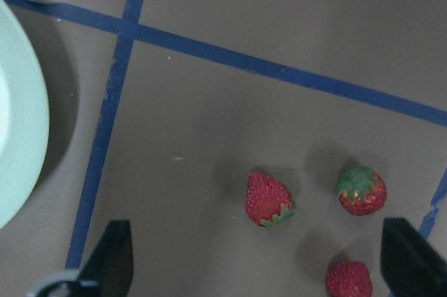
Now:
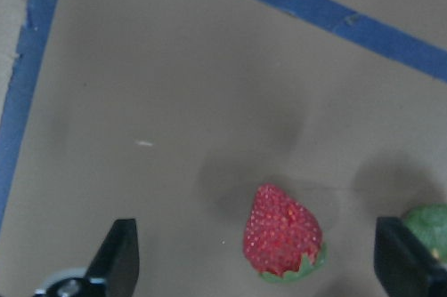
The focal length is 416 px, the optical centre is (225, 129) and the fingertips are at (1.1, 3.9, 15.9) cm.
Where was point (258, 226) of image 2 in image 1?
[253, 195]
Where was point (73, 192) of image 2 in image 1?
[134, 196]
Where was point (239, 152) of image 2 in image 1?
[235, 154]
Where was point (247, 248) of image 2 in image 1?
[248, 209]
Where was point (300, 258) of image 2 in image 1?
[280, 207]
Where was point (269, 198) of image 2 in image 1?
[257, 178]
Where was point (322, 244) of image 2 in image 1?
[292, 200]
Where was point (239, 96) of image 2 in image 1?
[231, 121]
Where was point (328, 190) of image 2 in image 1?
[290, 171]
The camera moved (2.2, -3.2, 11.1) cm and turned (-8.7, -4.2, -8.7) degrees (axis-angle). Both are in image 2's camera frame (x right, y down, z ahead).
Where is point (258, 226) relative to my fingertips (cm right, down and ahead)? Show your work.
In image 1: (253, 195)
Lens distortion: small
Without the rotation = (253, 195) rotated by (8.7, 4.2, 8.7) degrees = (278, 137)
Parallax in y = 137 - 226 = -89 px
Pixels from centre = 137 - 129 = 8 px
Depth = (focal length × move down - pixels from centre × move ahead) / parallax = (416 × (-3.2) - 8 × 11.1) / (-89) = (-1331.2 - 88.8) / (-89) = -1420 / (-89) = 16.0 cm
Right of the camera = (x - centre x) × depth / focal length = (258 - 225) × 16.0 / 416 = 1.3 cm
Down from the camera = (y - centre y) × depth / focal length = (226 - 129) × 16.0 / 416 = 3.7 cm
Offset = (right, down, depth) - fingertips = (1.3, 3.7, 16.0) - (1.1, 3.9, 15.9) = (0.2, -0.2, 0.1) cm
Between the fingers? yes
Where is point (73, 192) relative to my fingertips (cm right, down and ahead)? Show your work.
In image 1: (134, 196)
Lens distortion: small
Without the rotation = (134, 196) rotated by (8.7, 4.2, 8.7) degrees = (162, 120)
Parallax in x = 162 - 73 = 89 px
Pixels from centre = 162 - 225 = -63 px
Depth = (focal length × move right - pixels from centre × move ahead) / parallax = (416 × 2.2 - (-63) × 11.1) / 89 = (915.2 - (-699.3)) / 89 = 1614.5 / 89 = 18.1 cm
Right of the camera = (x - centre x) × depth / focal length = (73 - 225) × 18.1 / 416 = -6.6 cm
Down from the camera = (y - centre y) × depth / focal length = (192 - 129) × 18.1 / 416 = 2.7 cm
Offset = (right, down, depth) - fingertips = (-6.6, 2.7, 18.1) - (1.1, 3.9, 15.9) = (-7.7, -1.2, 2.2) cm
Between the fingers? no
